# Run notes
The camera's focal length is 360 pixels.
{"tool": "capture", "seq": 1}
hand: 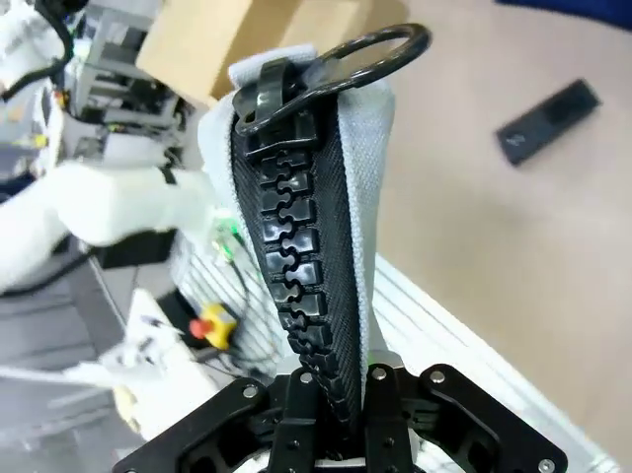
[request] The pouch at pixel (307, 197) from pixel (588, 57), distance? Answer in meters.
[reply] 0.389 m
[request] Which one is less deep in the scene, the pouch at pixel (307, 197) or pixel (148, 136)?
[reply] the pouch at pixel (307, 197)
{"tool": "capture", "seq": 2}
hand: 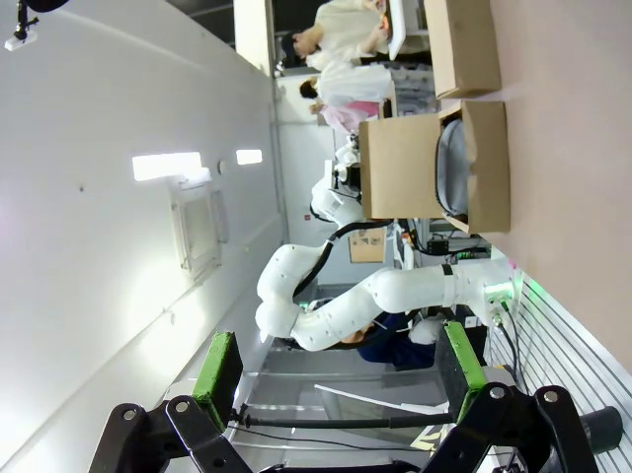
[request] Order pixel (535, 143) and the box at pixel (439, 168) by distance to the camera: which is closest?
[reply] pixel (535, 143)
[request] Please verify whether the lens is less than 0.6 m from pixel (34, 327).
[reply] no
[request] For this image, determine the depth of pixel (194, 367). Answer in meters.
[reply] 2.830 m
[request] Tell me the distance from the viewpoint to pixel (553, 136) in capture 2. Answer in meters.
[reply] 0.411 m
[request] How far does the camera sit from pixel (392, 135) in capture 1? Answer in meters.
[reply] 0.413 m
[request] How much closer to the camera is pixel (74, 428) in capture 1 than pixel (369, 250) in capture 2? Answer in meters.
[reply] 1.463 m
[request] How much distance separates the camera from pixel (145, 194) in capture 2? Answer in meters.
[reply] 2.351 m
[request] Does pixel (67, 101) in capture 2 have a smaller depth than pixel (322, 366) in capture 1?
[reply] no
